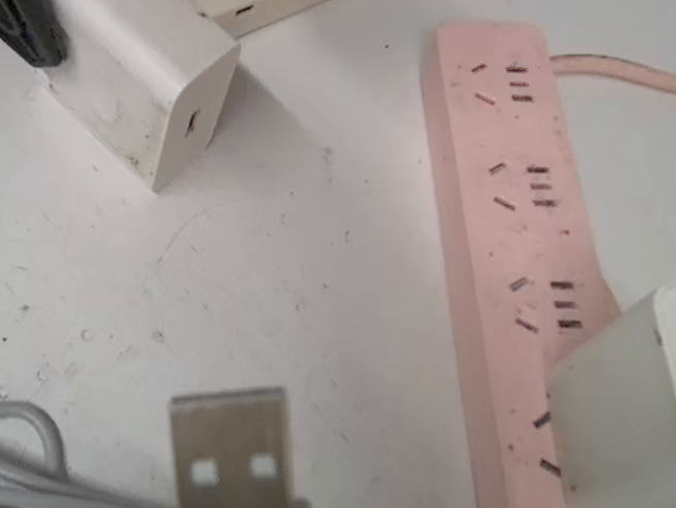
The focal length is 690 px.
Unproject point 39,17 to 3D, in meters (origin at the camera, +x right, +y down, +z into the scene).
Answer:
(-0.085, -0.063, 0.189)

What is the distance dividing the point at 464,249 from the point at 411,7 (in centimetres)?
12.6

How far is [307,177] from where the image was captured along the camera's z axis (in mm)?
259

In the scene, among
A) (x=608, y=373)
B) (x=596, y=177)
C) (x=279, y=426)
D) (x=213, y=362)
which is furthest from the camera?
(x=596, y=177)

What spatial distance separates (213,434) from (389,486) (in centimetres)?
16.3

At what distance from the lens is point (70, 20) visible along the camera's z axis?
0.626 ft

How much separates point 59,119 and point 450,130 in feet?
0.456

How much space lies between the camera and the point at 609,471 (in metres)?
0.188

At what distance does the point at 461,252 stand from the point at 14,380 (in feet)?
0.493

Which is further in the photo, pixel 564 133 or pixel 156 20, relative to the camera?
pixel 564 133

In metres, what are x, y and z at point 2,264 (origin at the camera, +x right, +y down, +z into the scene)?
(-0.104, 0.003, 0.202)

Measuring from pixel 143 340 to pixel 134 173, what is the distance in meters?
0.056

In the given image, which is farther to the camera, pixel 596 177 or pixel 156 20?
pixel 596 177

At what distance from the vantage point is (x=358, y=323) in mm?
242

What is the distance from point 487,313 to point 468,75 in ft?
0.295

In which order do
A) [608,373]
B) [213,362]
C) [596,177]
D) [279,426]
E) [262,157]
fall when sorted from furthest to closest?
[596,177], [262,157], [213,362], [608,373], [279,426]

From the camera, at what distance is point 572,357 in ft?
0.686

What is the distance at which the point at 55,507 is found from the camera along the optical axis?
0.586 ft

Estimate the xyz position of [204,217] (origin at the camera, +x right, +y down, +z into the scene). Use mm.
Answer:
(-47, -11, 236)

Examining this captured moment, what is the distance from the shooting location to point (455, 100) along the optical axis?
10.44 inches

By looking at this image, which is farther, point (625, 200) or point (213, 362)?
point (625, 200)

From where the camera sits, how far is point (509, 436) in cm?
21.5

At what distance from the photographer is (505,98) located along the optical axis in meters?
0.270
